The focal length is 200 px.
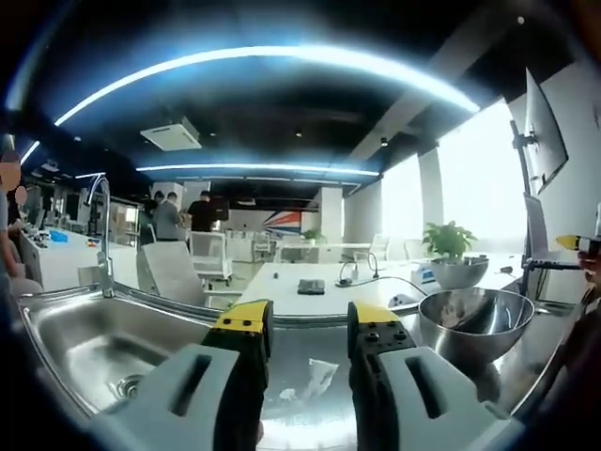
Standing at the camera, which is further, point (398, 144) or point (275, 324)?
point (398, 144)

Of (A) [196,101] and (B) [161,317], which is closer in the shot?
(B) [161,317]

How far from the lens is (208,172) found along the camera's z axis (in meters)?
4.655

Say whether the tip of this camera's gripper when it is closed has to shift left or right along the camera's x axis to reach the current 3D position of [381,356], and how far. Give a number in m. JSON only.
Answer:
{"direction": "right", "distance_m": 0.030}

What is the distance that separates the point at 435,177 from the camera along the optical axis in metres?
3.145

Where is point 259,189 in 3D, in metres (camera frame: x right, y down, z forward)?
(-1.401, -0.768, 5.778)

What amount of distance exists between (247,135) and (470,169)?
3973 mm

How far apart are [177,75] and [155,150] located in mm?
2330

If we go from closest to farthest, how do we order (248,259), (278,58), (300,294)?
(300,294) → (278,58) → (248,259)

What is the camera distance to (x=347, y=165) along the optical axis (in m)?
4.930

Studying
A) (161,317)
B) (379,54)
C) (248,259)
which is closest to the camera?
(161,317)

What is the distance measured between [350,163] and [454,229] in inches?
157.42

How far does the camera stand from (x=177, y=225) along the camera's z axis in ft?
9.152

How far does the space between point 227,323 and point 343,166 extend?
5146mm

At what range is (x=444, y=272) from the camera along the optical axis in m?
0.588

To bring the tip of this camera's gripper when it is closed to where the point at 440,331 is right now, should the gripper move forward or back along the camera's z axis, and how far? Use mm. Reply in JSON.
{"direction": "forward", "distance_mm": 32}

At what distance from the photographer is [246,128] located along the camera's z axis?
3231mm

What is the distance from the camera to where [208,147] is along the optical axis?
367.2 centimetres

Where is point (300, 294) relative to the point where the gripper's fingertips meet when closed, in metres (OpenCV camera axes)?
(-0.020, 0.258, 0.604)

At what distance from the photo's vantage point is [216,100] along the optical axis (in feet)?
7.730

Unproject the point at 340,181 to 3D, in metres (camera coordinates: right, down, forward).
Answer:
(1.022, -1.010, 5.921)

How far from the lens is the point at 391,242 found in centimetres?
362.4

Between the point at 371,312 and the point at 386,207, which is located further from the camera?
the point at 386,207

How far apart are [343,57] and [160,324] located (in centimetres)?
228.8

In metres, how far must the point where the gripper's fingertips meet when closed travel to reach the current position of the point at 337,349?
0.236

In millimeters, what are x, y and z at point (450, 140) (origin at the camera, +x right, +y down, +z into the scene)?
(2567, -1333, 2681)

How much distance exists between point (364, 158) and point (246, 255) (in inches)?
162.37
